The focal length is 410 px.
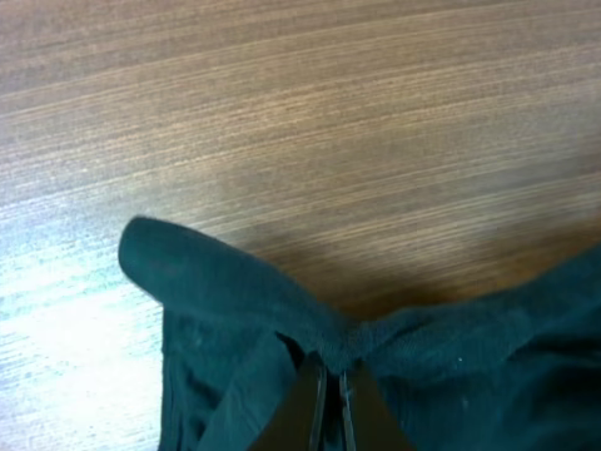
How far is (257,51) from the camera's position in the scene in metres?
0.274

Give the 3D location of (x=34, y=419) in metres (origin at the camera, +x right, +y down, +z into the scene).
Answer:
(-0.147, 0.107, 0.237)

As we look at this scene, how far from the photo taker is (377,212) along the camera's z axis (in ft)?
0.823

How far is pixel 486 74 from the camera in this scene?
26.6 centimetres

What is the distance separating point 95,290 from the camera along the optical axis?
0.249 metres

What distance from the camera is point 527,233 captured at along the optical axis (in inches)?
9.63

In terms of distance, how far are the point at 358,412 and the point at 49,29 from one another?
1.054 ft

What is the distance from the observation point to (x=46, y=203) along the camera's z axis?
260 mm

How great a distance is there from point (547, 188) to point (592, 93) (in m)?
0.079

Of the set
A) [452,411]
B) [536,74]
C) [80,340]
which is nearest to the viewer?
[452,411]

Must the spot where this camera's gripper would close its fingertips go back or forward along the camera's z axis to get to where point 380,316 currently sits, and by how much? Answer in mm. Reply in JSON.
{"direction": "forward", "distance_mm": 144}

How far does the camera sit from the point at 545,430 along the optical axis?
8.55 inches

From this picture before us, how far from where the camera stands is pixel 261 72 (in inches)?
10.67

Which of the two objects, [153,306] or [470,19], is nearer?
[153,306]

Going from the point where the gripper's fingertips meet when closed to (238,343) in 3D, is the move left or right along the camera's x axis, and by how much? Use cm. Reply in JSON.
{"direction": "left", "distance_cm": 4.1}

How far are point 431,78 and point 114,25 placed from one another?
0.214 m

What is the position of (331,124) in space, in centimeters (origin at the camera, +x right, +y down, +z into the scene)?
(2.0, -6.5, 26.3)

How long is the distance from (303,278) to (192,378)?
0.083 meters

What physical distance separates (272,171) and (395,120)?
86 millimetres

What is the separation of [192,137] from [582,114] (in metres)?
0.260

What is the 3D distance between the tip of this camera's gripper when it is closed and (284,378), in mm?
109

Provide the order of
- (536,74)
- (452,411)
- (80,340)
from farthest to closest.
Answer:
1. (536,74)
2. (80,340)
3. (452,411)

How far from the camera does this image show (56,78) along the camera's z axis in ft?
0.903

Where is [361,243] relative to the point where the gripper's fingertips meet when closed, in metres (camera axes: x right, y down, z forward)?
(0.030, -0.023, 0.153)

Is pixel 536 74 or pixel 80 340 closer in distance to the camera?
pixel 80 340

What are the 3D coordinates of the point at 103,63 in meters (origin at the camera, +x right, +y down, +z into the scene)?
(-0.128, -0.106, 0.276)
